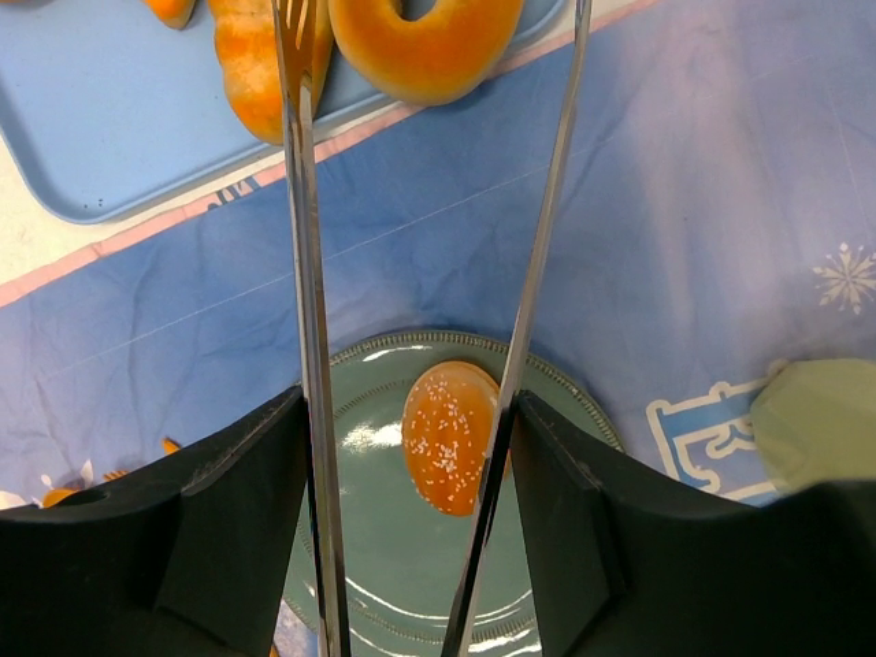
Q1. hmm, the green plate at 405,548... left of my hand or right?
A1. left

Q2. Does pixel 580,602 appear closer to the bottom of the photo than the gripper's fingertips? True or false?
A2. true

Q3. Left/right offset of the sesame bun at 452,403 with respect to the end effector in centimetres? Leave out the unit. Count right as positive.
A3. 1.5

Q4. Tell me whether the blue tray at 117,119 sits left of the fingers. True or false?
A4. true

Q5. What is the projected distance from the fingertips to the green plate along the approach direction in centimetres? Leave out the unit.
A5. 2.3

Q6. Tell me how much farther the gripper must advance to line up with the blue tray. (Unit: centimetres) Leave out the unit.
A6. 18.9

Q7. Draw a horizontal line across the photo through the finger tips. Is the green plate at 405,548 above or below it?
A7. below

